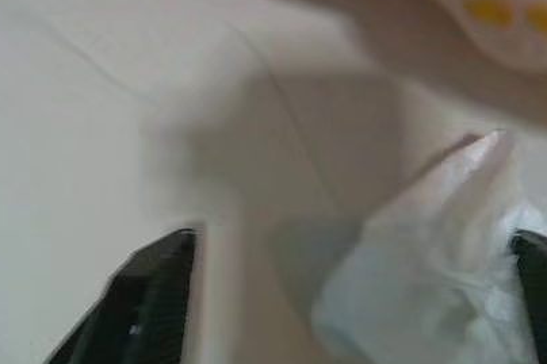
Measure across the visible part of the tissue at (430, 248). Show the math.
Physical span ≈ 3.4 cm
Edge pixels: (377, 211), (524, 313)
Apparent span = √((524 - 377)² + (313 - 211)²) = 179 px
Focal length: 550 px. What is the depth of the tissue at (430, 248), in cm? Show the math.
Depth = focal length · physical span / apparent span = 550 · 3.4 / 179 = 10.4 cm
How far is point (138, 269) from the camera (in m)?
0.088
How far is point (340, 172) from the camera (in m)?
0.124
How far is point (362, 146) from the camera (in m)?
0.125
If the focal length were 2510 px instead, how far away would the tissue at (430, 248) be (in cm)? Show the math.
Depth = focal length · physical span / apparent span = 2510 · 3.4 / 179 = 47.7 cm
